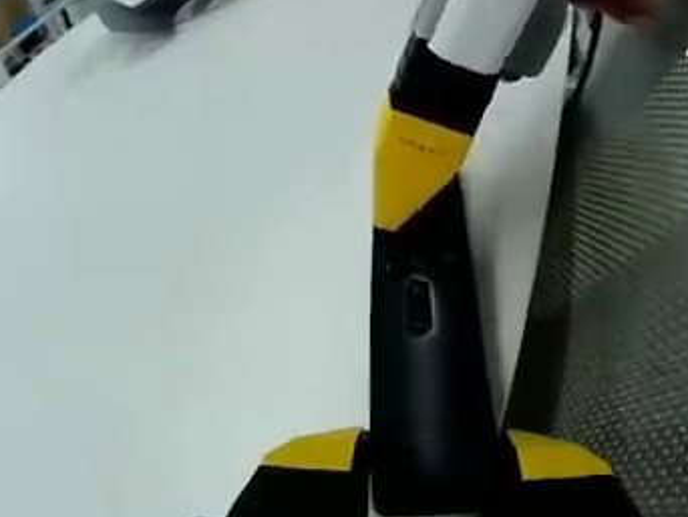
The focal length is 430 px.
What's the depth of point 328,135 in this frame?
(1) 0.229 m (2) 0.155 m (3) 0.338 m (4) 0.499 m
(1) 0.229 m
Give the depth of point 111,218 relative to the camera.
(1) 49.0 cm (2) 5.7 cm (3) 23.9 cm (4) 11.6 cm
(3) 23.9 cm
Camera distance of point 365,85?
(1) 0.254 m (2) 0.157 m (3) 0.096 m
(1) 0.254 m
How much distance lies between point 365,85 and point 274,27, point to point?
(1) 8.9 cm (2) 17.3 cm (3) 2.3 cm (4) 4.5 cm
(2) 17.3 cm
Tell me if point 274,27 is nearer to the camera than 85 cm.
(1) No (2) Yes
(2) Yes
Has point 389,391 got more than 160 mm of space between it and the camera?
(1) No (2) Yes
(1) No
